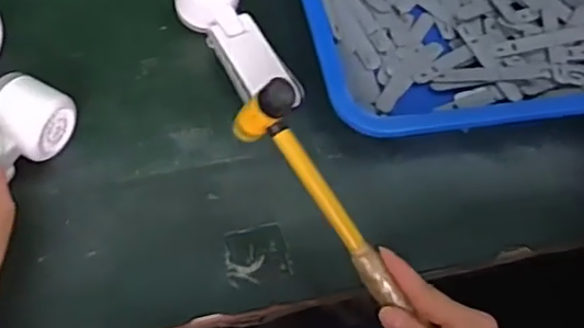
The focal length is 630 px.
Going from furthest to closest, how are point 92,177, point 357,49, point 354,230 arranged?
point 357,49
point 92,177
point 354,230

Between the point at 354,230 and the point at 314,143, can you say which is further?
the point at 314,143

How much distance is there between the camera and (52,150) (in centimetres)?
49.3

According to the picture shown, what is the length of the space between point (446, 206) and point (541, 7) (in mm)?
251

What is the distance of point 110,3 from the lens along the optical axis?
0.614 metres

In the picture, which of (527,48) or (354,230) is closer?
(354,230)

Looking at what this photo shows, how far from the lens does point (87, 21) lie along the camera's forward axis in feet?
1.968

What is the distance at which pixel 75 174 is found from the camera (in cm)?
50.3

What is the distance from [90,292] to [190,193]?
0.111 metres

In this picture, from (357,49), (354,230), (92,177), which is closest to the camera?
(354,230)

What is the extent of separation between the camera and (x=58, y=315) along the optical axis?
441mm

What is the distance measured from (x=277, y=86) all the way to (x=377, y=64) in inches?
7.98

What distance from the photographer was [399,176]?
54.7cm

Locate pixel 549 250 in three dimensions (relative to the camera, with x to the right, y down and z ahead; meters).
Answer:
(0.205, 0.070, 0.522)

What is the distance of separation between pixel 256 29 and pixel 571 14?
1.038 ft

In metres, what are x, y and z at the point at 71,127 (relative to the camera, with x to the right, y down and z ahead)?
(-0.182, -0.030, 0.506)

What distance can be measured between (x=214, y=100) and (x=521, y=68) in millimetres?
286

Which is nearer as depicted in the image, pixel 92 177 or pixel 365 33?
pixel 92 177

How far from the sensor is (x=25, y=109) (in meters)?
0.474

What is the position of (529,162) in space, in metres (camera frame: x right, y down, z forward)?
(0.201, -0.001, 0.555)

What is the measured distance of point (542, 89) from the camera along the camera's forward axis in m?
0.596

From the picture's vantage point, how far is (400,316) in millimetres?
421

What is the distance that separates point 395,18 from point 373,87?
0.285 ft
